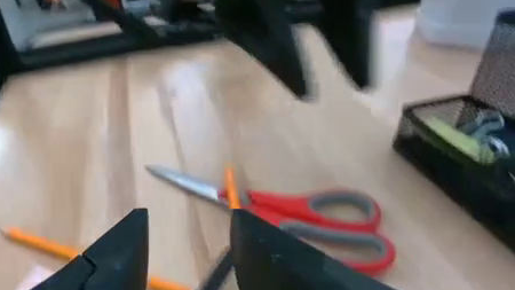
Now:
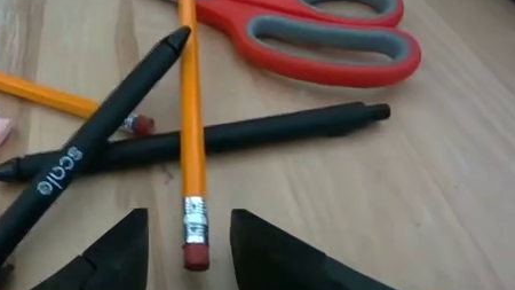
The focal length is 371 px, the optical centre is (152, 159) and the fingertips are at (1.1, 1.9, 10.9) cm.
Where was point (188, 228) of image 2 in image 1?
out of view
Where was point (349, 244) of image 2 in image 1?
out of view
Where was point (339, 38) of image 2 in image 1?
[339, 239]
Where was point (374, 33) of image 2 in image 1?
[362, 236]
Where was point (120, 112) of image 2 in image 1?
out of view
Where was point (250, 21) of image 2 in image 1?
[279, 224]
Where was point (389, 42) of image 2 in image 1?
[373, 243]
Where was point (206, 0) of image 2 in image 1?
[248, 206]
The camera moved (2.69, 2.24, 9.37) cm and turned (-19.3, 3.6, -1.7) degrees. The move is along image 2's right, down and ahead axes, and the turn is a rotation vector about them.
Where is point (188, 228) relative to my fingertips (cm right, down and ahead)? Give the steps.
Same point in image 1: out of view, so can't triangulate
Depth by eye ~ 10.2 cm
Right of the camera = (x - centre x) * depth / focal length = (188 - 152) * 10.2 / 371 = 1.0 cm
Down from the camera = (y - centre y) * depth / focal length = (228 - 159) * 10.2 / 371 = 1.9 cm
From the fingertips = (right, down, depth) - fingertips = (1.0, 1.9, 10.2) - (1.1, 1.9, 10.9) = (-0.1, 0.0, -0.7) cm
Between the fingers? yes
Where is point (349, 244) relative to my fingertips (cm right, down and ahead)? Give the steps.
Same point in image 1: out of view, so can't triangulate
Depth by eye ~ 11.2 cm
Right of the camera = (x - centre x) * depth / focal length = (349 - 152) * 11.2 / 371 = 5.9 cm
Down from the camera = (y - centre y) * depth / focal length = (244 - 159) * 11.2 / 371 = 2.6 cm
From the fingertips = (right, down, depth) - fingertips = (5.9, 2.6, 11.2) - (1.1, 1.9, 10.9) = (4.8, 0.7, 0.3) cm
Between the fingers? maybe
